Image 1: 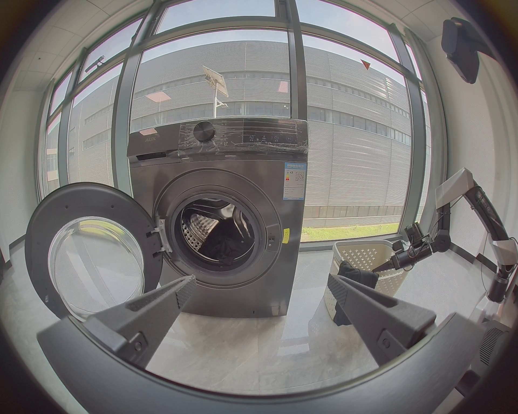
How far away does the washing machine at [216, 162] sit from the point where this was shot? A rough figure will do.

38 centimetres

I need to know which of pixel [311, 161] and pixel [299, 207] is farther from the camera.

Pixel [311, 161]

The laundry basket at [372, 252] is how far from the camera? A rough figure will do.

64 centimetres

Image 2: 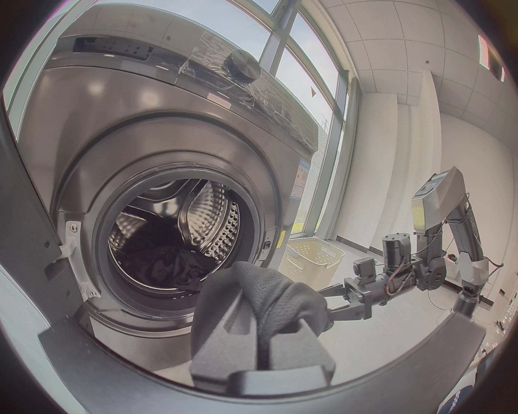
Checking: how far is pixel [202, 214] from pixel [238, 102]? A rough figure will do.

45 centimetres

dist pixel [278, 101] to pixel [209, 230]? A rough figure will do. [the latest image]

54 centimetres

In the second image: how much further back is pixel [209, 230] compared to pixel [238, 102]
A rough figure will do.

41 centimetres

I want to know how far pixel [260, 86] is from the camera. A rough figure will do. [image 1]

87 centimetres

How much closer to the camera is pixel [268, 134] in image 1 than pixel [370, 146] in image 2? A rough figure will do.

144 centimetres

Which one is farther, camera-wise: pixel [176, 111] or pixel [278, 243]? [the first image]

Pixel [176, 111]

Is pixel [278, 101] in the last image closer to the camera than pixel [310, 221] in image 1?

Yes

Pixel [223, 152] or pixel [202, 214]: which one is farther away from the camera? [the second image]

Pixel [202, 214]

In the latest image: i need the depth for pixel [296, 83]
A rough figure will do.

107 centimetres

